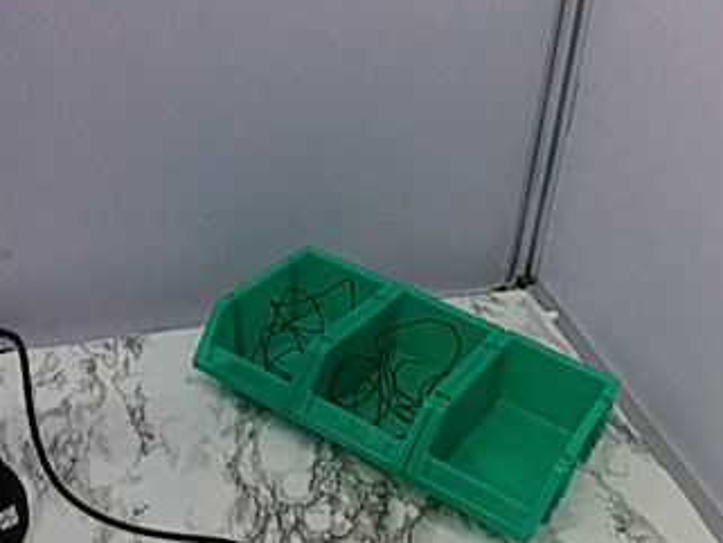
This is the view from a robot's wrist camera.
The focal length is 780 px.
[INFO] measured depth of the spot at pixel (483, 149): 917 mm.
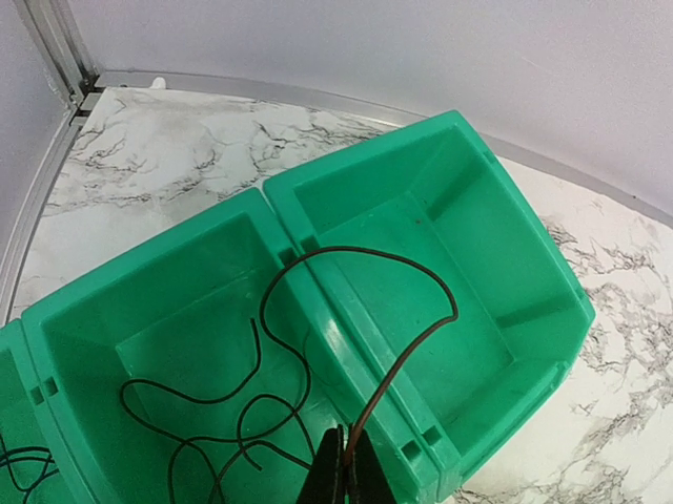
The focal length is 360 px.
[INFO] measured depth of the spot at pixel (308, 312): 132 mm.
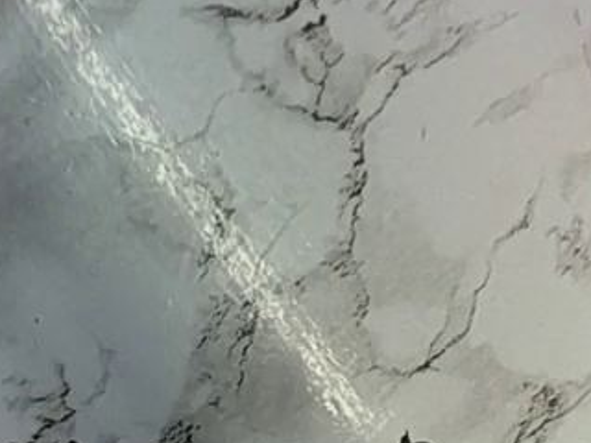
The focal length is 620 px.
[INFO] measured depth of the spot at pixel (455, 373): 148 mm.
